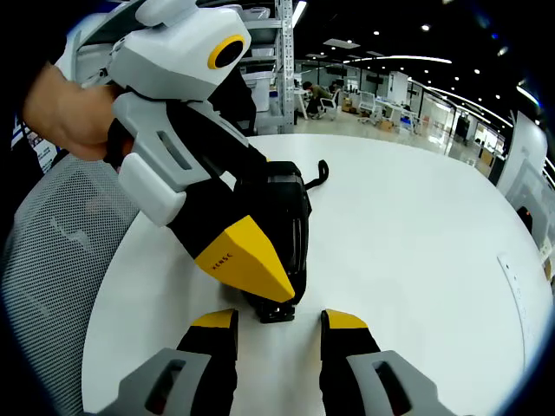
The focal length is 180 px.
Q: Which is closest to the camera between the point at (378,172) and the point at (288,79)?
(a) the point at (288,79) (b) the point at (378,172)
A: b
Q: Does the point at (199,162) lie beyond 4.7cm of the camera?
(a) No (b) Yes
A: b
Q: Camera-to-point at (306,309) range?
(a) 7.0cm (b) 13.2cm
A: b
Q: What is the depth value of the point at (311,308)?
(a) 21.3cm (b) 13.3cm (c) 8.3cm
A: b
